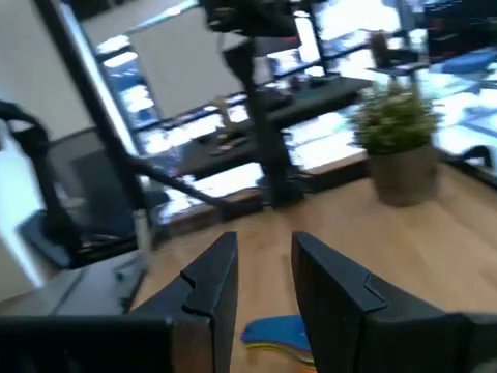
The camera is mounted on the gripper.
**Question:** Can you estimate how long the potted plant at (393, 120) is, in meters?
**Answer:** I'd say 0.23 metres.

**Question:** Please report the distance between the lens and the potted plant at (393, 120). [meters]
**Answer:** It's roughly 0.59 metres from the lens.

